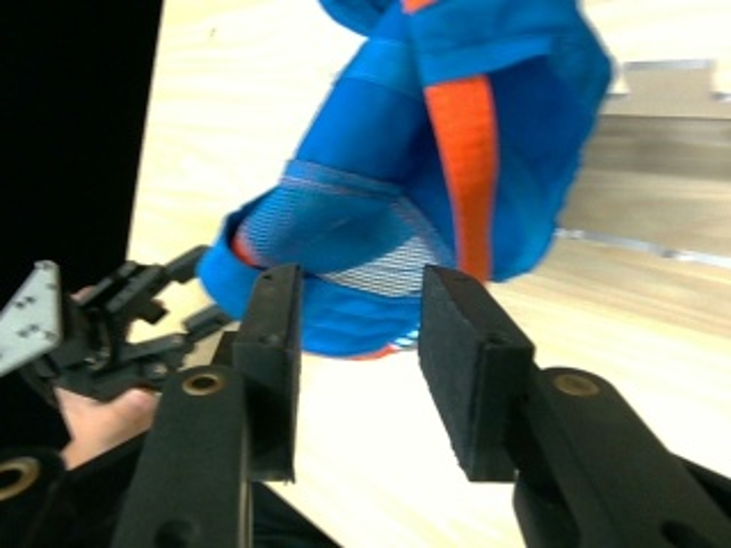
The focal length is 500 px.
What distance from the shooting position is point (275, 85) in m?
0.418

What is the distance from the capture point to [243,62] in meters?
0.445

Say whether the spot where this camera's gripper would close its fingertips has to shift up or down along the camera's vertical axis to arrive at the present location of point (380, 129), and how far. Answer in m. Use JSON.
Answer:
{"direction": "up", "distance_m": 0.050}

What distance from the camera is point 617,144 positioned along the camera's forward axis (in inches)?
9.99

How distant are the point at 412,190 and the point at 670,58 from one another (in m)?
0.160

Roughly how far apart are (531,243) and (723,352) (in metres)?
0.126

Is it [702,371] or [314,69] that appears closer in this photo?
[702,371]

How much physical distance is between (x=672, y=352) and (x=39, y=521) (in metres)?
0.258

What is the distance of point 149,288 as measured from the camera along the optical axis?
1.143ft

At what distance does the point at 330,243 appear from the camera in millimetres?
176

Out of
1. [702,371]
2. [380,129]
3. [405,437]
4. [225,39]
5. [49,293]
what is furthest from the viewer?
[225,39]

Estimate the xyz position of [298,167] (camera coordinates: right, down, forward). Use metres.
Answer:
(-0.022, -0.034, 0.159)

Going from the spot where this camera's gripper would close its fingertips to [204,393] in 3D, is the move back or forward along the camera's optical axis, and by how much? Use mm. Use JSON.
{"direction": "back", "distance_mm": 46}

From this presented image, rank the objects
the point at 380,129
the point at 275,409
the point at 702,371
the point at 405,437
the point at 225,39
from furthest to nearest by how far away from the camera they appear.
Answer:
the point at 225,39, the point at 405,437, the point at 702,371, the point at 380,129, the point at 275,409

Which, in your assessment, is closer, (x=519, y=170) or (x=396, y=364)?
(x=519, y=170)

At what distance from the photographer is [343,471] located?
36.0cm

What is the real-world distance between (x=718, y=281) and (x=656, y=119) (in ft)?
0.259

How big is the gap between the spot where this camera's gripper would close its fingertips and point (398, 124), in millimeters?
66

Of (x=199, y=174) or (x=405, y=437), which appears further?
(x=199, y=174)

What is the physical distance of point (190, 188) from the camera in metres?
0.497

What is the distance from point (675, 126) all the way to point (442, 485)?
231 mm

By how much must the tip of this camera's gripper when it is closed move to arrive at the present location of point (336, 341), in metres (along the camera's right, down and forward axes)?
(-0.009, 0.019, 0.078)

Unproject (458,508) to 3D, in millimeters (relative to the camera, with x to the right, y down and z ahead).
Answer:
(55, 142, 306)

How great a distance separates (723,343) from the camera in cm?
22.8

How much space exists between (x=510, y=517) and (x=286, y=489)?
0.187 metres

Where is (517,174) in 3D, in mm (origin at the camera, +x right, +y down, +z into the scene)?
(46, -30, 156)

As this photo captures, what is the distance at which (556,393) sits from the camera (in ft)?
0.231
